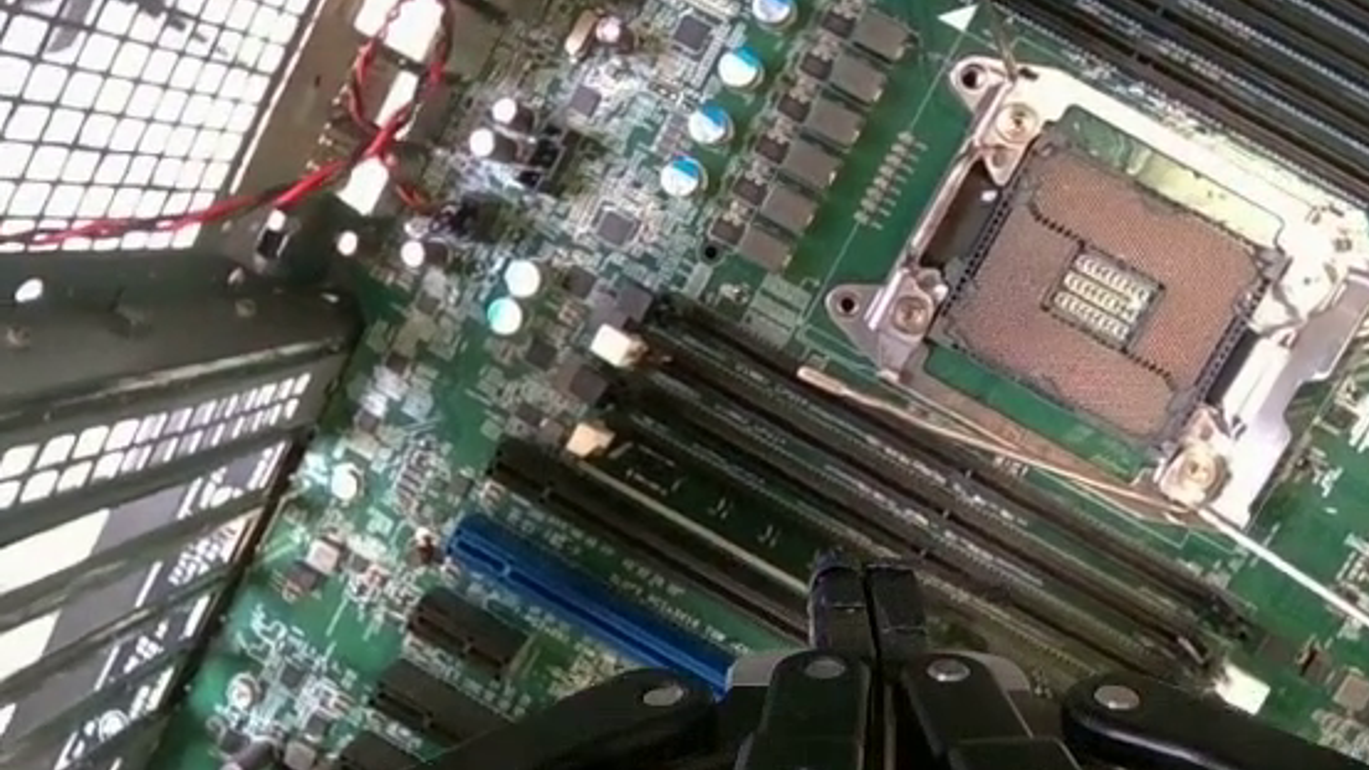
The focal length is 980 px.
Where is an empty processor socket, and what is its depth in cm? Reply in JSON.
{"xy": [1102, 290], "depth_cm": 21.0}
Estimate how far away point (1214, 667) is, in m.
0.203
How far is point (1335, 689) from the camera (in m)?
0.212
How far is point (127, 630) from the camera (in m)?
0.196
